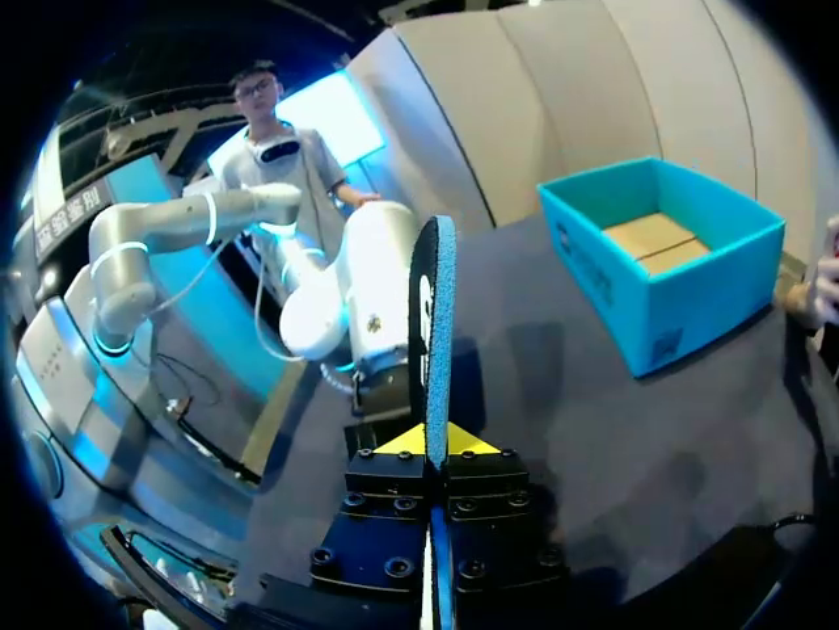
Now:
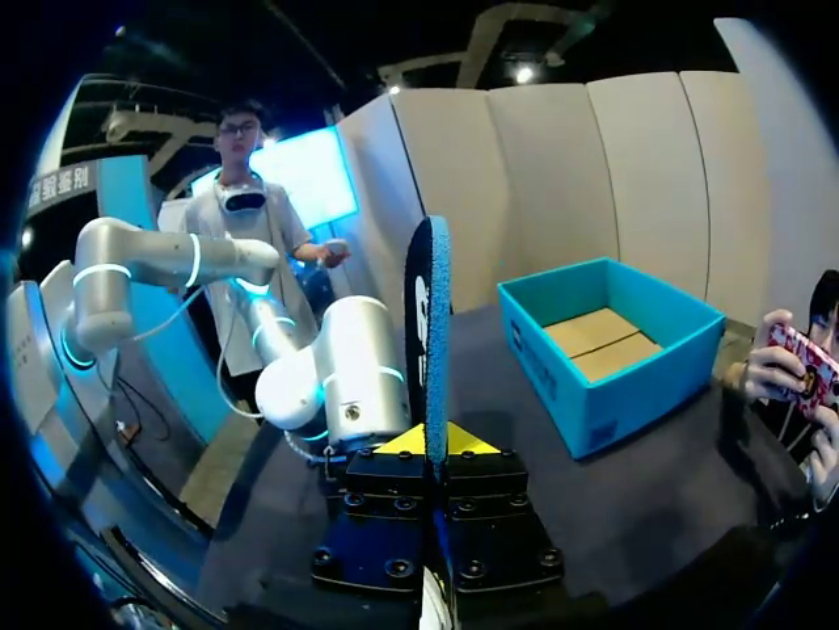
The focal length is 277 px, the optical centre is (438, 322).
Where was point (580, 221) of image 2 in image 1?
[619, 133]
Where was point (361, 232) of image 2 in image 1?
[392, 163]
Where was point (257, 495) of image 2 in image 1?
[298, 440]
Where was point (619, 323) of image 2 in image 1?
[673, 228]
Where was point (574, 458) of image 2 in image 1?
[635, 376]
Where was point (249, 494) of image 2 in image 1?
[291, 441]
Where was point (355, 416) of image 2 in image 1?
[377, 329]
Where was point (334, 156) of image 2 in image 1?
[351, 97]
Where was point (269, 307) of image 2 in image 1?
[296, 243]
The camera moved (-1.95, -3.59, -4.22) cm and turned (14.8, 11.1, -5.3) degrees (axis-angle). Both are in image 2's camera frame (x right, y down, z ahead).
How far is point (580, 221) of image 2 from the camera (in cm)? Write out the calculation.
Same point in image 1: (619, 133)
Lens distortion: too large to triangulate
Depth by eye ≈ 177.1 cm
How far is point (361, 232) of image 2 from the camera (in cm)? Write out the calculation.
Same point in image 1: (392, 163)
Lens distortion: too large to triangulate
Depth by eye ≈ 179.4 cm
